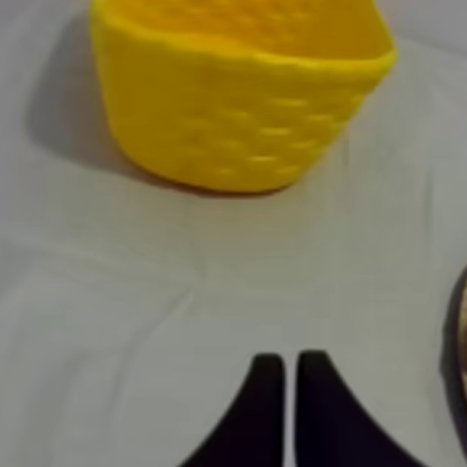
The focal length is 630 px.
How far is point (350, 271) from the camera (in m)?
0.414
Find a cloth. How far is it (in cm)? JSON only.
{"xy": [16, 303], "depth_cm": 33.8}
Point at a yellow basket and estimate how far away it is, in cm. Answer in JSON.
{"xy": [245, 53], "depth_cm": 32.6}
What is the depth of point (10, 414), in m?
0.290
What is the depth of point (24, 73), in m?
0.489
